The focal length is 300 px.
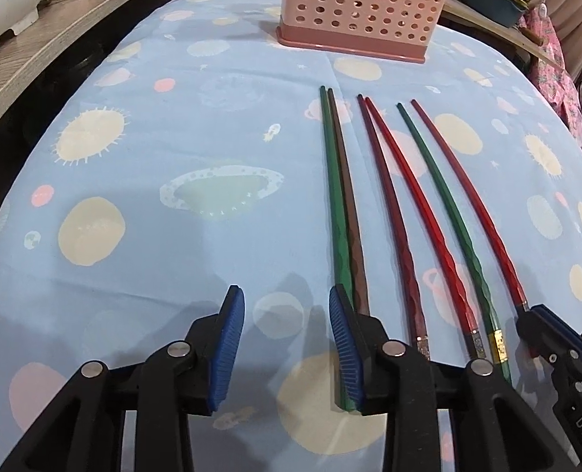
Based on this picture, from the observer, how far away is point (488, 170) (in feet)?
0.71

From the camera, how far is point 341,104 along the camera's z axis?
23.0 cm

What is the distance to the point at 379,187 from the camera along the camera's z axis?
19.0 cm

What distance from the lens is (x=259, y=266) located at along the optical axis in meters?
0.15

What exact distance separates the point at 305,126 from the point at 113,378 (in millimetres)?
198

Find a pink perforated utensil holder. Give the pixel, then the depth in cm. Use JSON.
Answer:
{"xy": [358, 3], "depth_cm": 23.9}

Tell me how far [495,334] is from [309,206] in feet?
0.46

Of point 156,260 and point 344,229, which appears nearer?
point 156,260

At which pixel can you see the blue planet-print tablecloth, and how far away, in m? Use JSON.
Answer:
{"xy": [138, 239], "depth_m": 0.153}

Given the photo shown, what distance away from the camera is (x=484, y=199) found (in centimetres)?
19.8

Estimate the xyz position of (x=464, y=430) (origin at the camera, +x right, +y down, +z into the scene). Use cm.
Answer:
(4.4, 5.1, 5.5)

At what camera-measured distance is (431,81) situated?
0.914ft

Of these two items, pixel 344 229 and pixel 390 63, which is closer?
pixel 344 229

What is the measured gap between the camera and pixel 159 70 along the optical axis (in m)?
0.24

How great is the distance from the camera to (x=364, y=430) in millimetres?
118

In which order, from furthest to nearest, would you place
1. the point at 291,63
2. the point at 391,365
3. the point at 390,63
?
the point at 390,63 > the point at 291,63 > the point at 391,365

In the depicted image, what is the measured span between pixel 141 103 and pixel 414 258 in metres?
0.24

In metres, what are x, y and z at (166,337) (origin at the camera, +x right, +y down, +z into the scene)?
(-0.059, 0.050, 0.130)

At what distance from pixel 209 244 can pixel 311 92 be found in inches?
6.30
